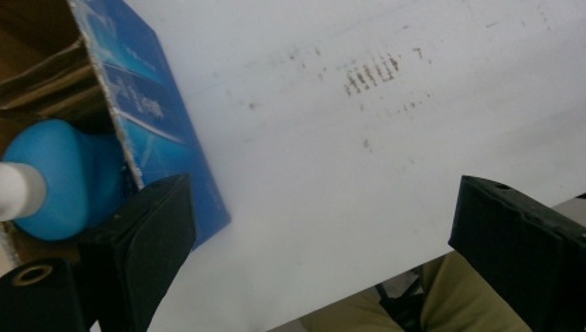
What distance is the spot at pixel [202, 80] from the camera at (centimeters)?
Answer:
36.0
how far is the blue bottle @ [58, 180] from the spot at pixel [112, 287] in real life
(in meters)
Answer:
0.169
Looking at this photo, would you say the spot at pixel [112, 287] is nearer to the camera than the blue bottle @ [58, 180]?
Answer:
yes
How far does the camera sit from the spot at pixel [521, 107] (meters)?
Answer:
0.369
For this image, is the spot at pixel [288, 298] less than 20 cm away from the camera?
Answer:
no
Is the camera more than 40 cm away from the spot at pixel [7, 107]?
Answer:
no
